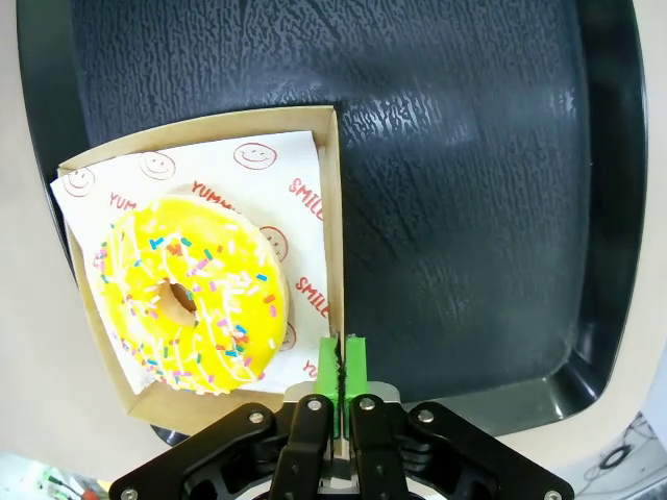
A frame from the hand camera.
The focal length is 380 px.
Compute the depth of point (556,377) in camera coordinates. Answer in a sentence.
From where the picture was taken, point (556,377) is about 0.203 meters away.
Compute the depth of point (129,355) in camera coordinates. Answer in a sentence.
From where the picture was taken, point (129,355) is about 0.173 meters away.
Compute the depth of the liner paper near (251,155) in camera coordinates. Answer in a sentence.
From where the picture was taken, the liner paper near (251,155) is about 0.139 meters away.
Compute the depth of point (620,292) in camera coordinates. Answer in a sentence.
From where the picture was taken, point (620,292) is about 0.159 meters away.
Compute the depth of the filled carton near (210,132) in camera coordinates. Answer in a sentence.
From where the picture was taken, the filled carton near (210,132) is about 0.141 meters away.
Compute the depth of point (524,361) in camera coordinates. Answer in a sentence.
From where the picture was taken, point (524,361) is about 0.202 meters away.
